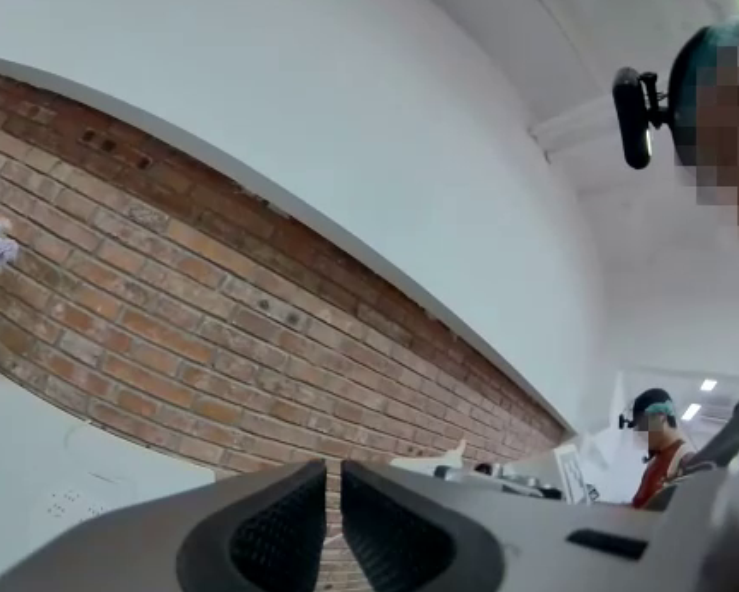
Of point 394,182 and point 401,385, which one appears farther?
point 401,385

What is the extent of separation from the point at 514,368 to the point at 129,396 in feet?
4.386

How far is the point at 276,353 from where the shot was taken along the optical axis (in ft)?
2.081

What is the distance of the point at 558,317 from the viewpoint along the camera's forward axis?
133.7 cm

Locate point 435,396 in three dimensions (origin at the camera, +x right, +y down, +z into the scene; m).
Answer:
(0.262, 0.381, 0.949)

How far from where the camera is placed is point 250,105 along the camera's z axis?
1.669ft

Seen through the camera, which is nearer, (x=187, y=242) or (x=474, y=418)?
(x=187, y=242)

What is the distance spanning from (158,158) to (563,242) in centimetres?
197.7

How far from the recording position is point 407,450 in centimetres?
85.7

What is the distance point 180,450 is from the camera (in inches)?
18.26

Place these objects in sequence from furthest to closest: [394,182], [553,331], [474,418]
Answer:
[553,331] > [474,418] > [394,182]

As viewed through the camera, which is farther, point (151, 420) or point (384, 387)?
point (384, 387)

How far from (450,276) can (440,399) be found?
0.490 metres

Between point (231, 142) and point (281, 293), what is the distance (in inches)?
14.94

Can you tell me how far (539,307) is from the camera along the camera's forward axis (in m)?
1.189

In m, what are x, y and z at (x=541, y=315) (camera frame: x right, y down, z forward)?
(0.860, 0.077, 1.198)

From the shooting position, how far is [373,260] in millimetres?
708

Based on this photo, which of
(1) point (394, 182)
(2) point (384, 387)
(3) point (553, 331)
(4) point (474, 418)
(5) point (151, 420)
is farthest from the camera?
(3) point (553, 331)

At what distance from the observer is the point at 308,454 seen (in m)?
0.651

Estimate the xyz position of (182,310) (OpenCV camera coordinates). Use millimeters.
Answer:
(-438, 23, 516)

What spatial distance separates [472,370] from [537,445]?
116.6 cm

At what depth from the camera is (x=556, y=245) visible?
1384mm

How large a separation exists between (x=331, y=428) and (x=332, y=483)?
19.7 centimetres
